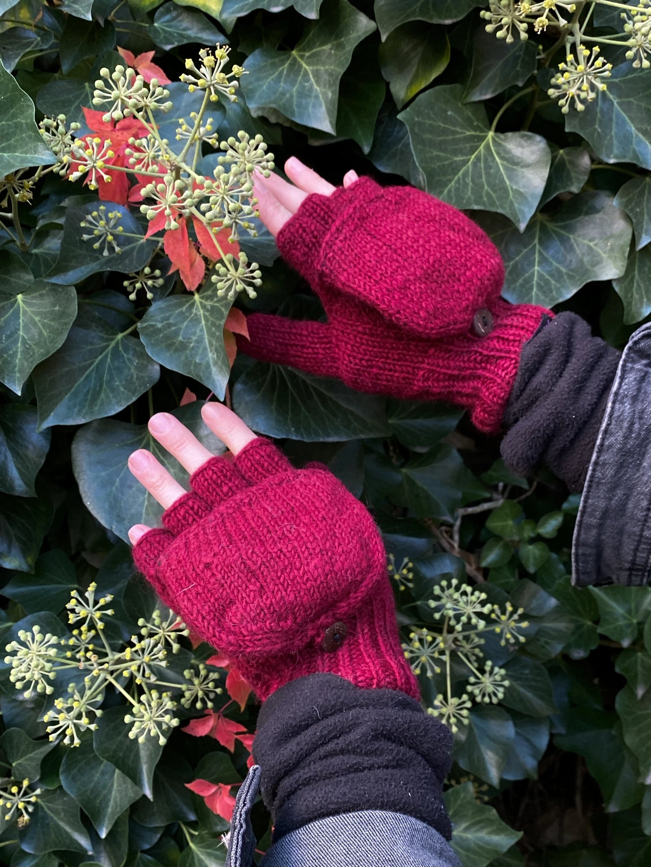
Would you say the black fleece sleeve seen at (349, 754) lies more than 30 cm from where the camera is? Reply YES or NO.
YES.

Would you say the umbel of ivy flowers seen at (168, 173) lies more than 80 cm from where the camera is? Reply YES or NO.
NO.

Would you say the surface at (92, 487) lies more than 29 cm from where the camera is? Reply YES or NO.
YES.

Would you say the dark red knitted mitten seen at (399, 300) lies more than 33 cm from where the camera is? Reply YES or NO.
YES.

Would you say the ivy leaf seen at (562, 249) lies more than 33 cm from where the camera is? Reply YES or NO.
YES.

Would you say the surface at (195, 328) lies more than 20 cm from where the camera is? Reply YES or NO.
YES.

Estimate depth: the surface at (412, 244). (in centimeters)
Roughly 61 cm.

